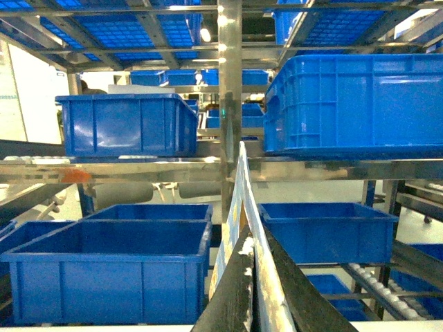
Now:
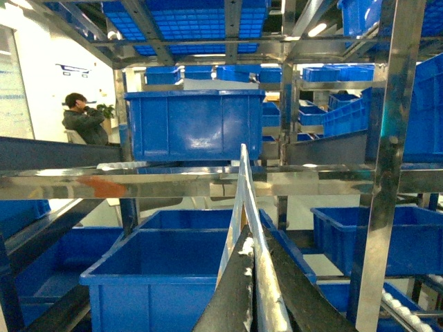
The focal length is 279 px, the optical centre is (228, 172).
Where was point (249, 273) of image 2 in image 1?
on the gripper
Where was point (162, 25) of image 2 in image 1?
[99, 35]
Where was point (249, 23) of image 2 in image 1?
[177, 33]
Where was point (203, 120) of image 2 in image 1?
[125, 120]
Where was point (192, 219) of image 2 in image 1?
[146, 212]
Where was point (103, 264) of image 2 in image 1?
[30, 246]
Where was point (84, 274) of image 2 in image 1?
[6, 253]
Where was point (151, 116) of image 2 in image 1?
[80, 117]
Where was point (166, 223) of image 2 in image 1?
[122, 215]
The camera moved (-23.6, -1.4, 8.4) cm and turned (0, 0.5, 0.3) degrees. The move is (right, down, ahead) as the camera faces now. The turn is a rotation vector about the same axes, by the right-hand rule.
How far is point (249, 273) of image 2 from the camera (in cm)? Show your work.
Same point in image 1: it moves with the camera, so can't triangulate
Depth ≈ 7.2 cm
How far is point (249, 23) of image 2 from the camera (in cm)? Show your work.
Same point in image 1: (177, 33)
Lens distortion: small
Without the rotation = (177, 33) rotated by (0, -0.5, -0.3) degrees = (174, 33)
Parallax in x = 174 - 249 = -75 px
Pixels from centre = 174 - 228 = -54 px
Depth = (focal length * move right - pixels from centre * move ahead) / parallax = (279 * (-23.6) - (-54) * 8.4) / (-75) = (-6584.4 - (-453.6)) / (-75) = -6130.8 / (-75) = 81.7 cm
